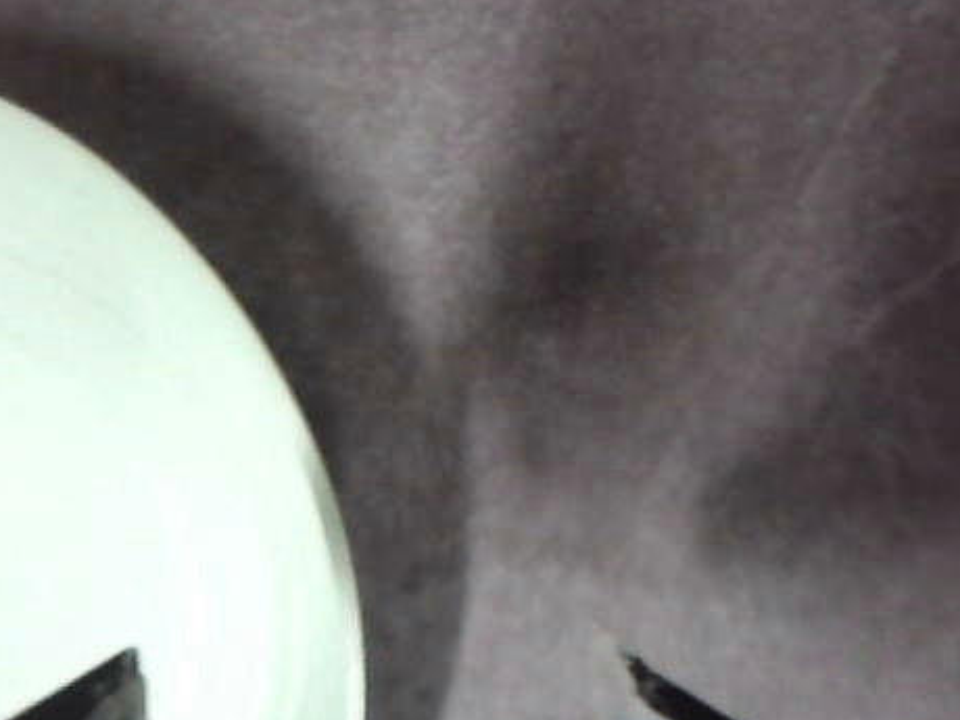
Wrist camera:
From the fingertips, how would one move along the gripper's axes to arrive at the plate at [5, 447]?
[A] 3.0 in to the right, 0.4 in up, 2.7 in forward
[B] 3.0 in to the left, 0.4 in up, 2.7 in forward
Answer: B
